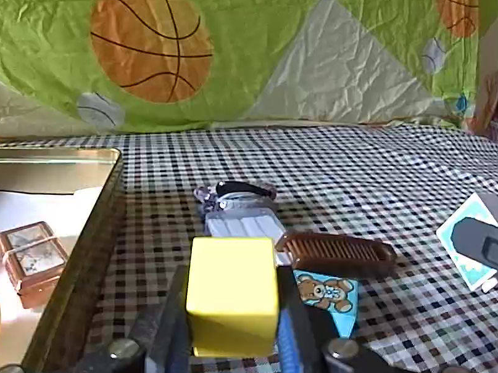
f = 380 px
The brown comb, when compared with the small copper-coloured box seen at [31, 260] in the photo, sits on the right.
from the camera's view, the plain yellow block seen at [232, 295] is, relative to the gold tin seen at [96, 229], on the right.
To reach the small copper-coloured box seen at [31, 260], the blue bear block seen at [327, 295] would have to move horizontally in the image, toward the left.
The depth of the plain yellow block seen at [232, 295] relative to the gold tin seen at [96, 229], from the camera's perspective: closer.
